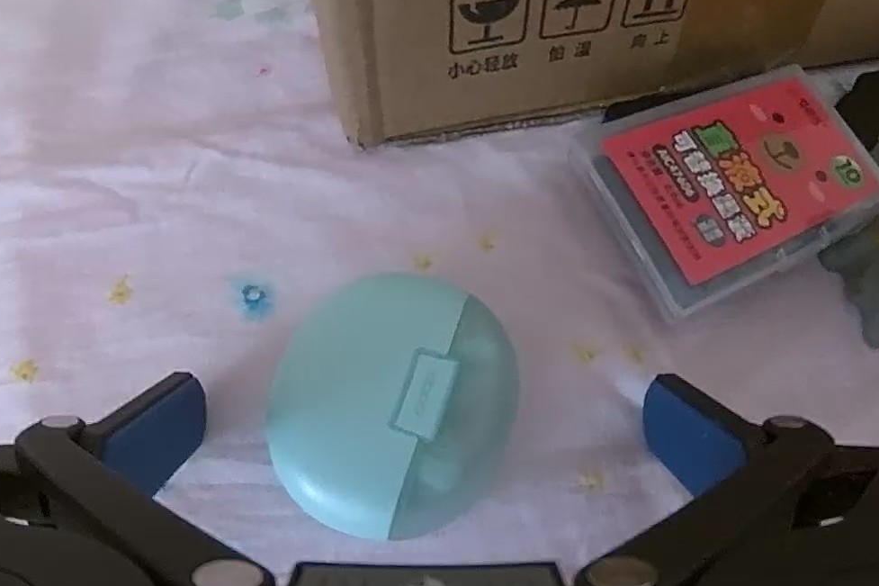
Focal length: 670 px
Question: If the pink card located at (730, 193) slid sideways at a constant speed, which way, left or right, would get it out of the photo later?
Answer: Left

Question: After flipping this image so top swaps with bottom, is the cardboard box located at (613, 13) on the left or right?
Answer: Right

